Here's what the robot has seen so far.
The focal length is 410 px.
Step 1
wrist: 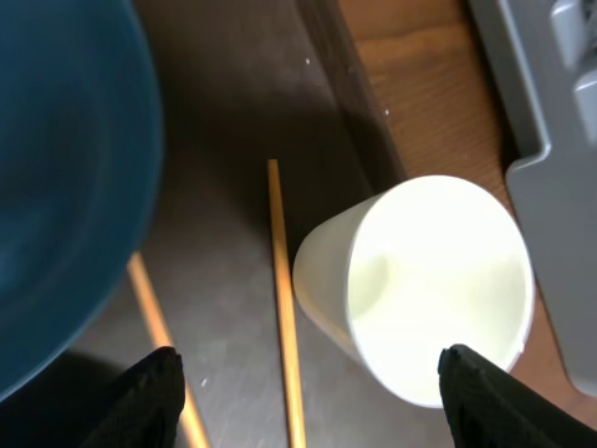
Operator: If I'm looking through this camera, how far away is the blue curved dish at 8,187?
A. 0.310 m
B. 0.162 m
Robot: B. 0.162 m
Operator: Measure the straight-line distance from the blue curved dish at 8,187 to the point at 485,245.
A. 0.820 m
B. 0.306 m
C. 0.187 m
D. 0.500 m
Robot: C. 0.187 m
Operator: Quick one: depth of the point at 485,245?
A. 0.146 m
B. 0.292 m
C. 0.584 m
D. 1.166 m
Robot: A. 0.146 m
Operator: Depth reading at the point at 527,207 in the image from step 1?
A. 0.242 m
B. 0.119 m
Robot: A. 0.242 m
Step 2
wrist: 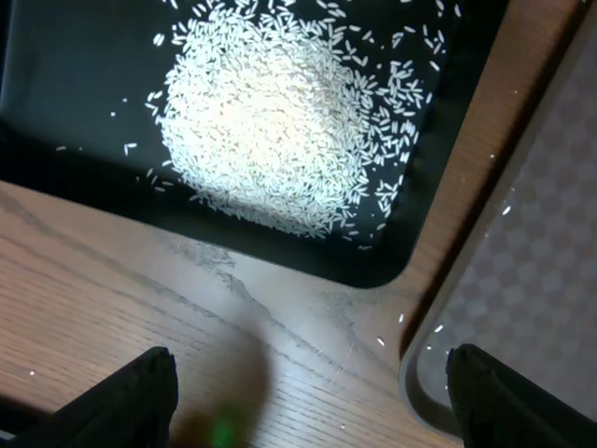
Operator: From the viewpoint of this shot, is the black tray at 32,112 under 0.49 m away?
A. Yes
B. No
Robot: A. Yes
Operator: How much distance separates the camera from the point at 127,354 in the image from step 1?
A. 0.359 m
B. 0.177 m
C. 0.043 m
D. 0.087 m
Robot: B. 0.177 m
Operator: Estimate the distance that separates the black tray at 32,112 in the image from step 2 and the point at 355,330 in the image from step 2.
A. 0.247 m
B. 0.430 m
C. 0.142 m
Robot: A. 0.247 m
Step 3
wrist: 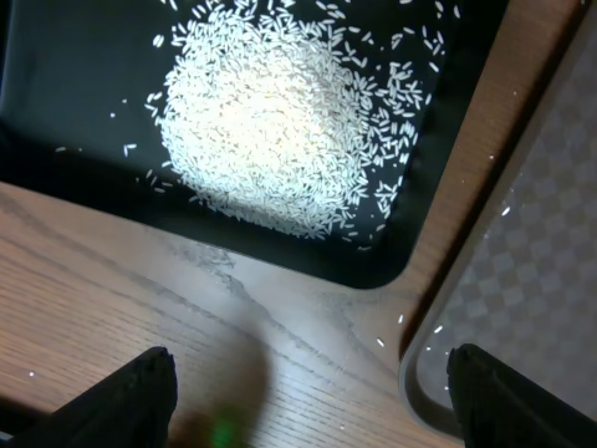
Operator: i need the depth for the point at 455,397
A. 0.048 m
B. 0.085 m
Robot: B. 0.085 m
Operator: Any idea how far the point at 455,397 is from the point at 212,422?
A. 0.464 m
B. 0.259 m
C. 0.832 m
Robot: B. 0.259 m
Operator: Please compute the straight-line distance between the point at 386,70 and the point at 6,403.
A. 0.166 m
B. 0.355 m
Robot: B. 0.355 m
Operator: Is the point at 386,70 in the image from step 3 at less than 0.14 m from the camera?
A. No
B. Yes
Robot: A. No
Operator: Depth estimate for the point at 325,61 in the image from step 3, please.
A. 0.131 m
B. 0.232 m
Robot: B. 0.232 m
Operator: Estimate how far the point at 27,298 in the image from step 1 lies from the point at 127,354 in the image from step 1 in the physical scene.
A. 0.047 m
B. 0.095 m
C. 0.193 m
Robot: A. 0.047 m
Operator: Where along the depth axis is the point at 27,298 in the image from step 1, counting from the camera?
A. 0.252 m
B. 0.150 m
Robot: B. 0.150 m
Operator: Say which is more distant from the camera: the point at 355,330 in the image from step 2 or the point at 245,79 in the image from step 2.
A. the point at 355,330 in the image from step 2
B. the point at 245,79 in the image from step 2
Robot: A. the point at 355,330 in the image from step 2
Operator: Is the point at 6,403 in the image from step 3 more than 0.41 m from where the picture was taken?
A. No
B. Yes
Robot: A. No
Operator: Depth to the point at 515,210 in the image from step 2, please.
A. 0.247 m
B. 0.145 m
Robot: A. 0.247 m
